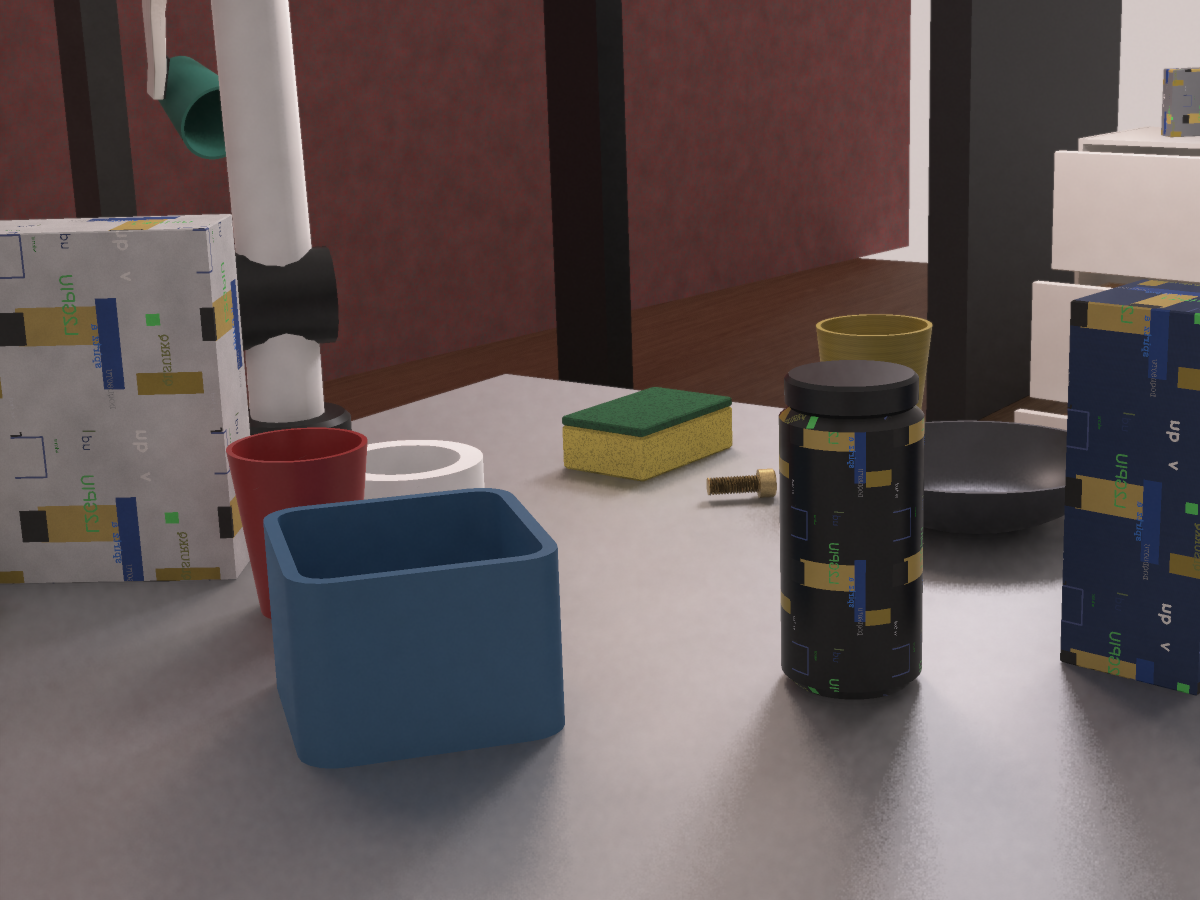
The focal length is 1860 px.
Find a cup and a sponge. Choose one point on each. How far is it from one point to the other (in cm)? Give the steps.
Cup: pixel (202, 114), depth ≈ 180.1 cm
Sponge: pixel (647, 433), depth ≈ 124.6 cm
Gap across the image ≈ 52.1 cm
Depth gap = 180.1 - 124.6 = 55.5 cm
Distance = sqrt(gap across the image^2 + depth gap^2) = sqrt(52.1^2 + 55.5^2) = 76.1 cm
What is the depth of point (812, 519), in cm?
85.2
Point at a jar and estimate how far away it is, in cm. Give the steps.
Pixel: (851, 528)
Edges: (852, 360), (852, 699)
Size in the image = 699 - 360 = 339 px
Physical size ≈ 15.8 cm
Depth = focal length * physical size / size in the image = 1860 * 15.8 / 339 = 86.7 cm
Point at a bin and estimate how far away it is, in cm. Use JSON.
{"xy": [414, 627], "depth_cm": 81.1}
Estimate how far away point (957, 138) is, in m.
3.713
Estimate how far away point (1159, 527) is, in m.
0.858
